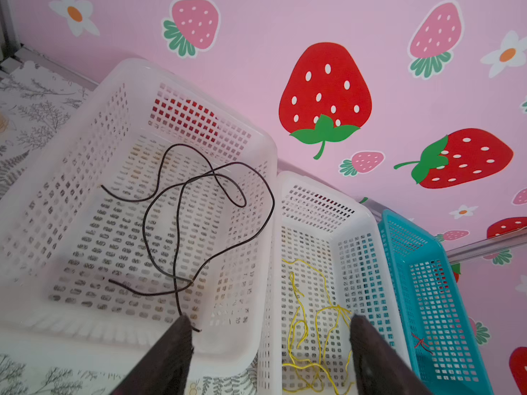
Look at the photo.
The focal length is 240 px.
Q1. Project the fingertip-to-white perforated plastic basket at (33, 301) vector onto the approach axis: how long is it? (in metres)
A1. 0.120 m.

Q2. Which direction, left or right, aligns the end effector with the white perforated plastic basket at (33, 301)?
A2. Left.

